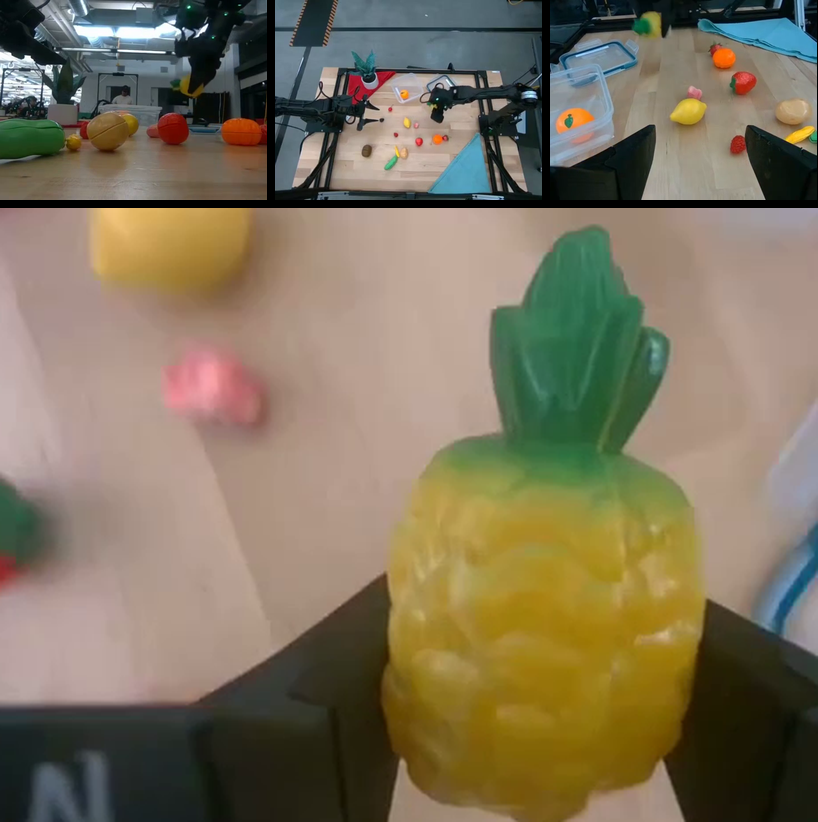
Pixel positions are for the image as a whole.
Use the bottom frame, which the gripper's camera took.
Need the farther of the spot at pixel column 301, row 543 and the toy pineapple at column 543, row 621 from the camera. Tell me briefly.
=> The spot at pixel column 301, row 543, by depth.
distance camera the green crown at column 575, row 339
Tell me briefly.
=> 7.8 centimeters.
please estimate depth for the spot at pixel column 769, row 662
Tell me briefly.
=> It's about 6.5 centimeters away.
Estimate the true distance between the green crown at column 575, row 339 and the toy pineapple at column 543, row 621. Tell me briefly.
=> Approximately 4.0 centimeters.
